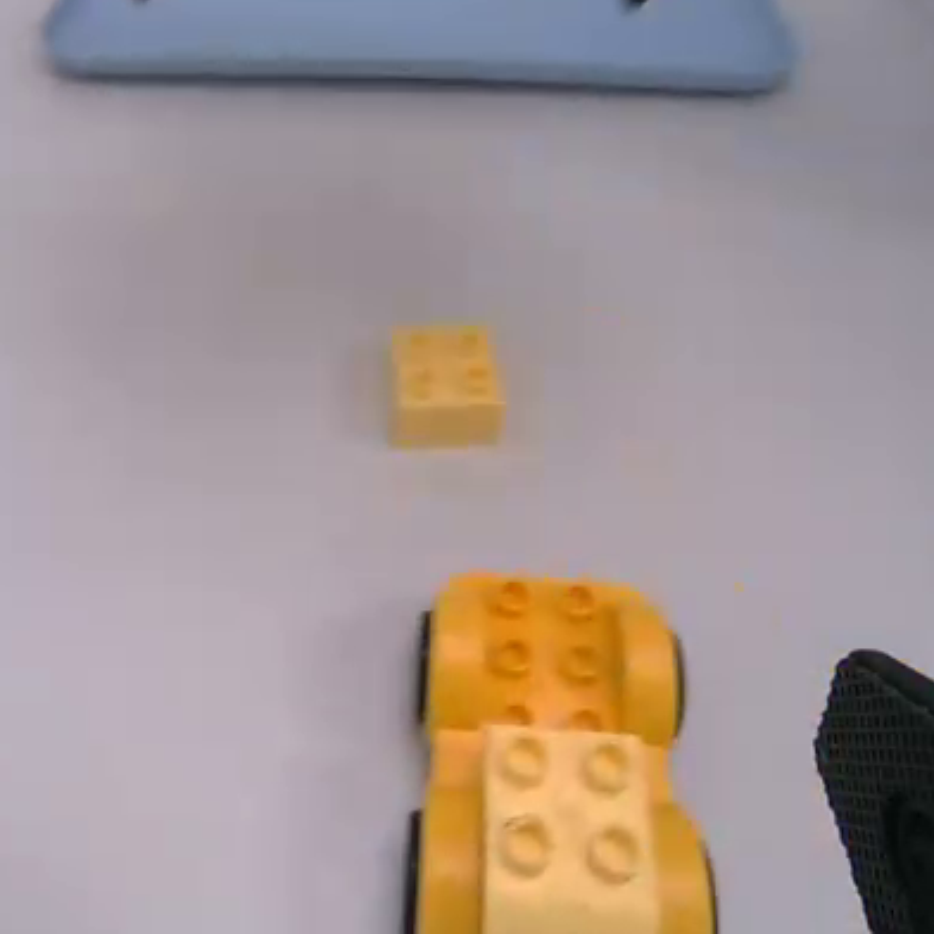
**How deep is the studded yellow brick located at x=445, y=381 relative to the fingertips, in the gripper's pointing direction? Reply in plain English.**
Roughly 186 millimetres.

**How deep is the pale yellow block located at x=569, y=849 relative to the fingertips, in the gripper's pointing direction? Reply in plain English.**
Roughly 46 millimetres.

**I need to point straight at the pale yellow block located at x=569, y=849. How much left/right, how much up/down? Reply in plain English.**
Approximately 36 millimetres to the right and 84 millimetres down.

**what's the side-to-side gap from the fingers to the studded yellow brick located at x=445, y=381
Reply in plain English.**
Around 21 millimetres to the right.

